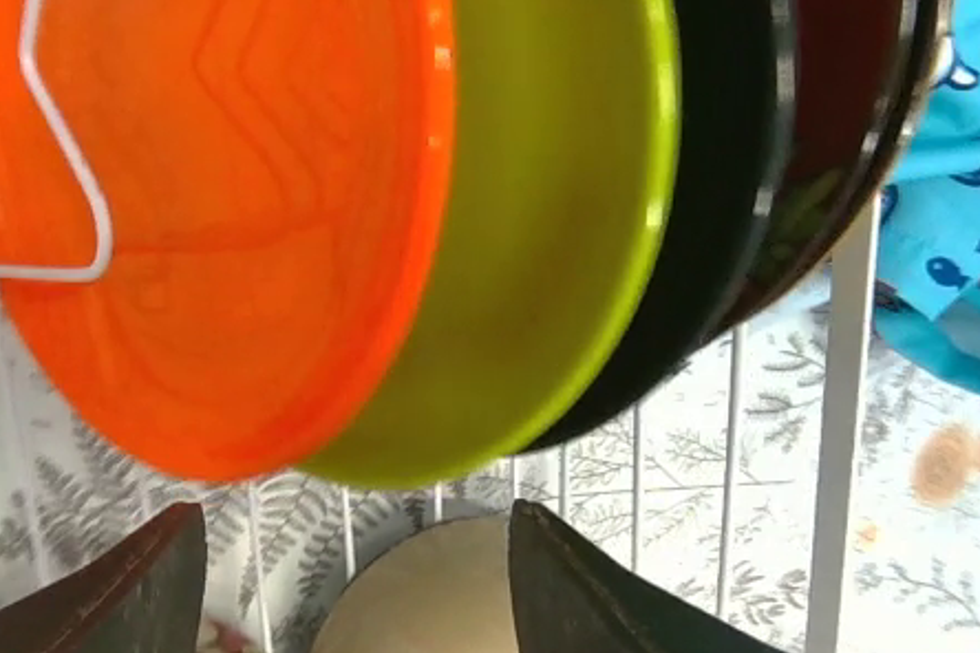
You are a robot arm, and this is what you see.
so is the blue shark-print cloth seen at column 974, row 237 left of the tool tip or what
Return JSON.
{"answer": false}
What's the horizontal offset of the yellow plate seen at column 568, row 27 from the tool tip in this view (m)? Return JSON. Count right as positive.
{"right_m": 0.033}
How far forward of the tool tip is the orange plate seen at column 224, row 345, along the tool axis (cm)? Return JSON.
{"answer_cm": 3.4}
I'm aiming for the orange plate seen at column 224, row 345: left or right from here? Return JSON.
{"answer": "left"}
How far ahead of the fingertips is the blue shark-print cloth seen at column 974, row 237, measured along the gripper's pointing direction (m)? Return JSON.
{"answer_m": 0.160}
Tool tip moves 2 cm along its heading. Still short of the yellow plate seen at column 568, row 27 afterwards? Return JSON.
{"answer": true}
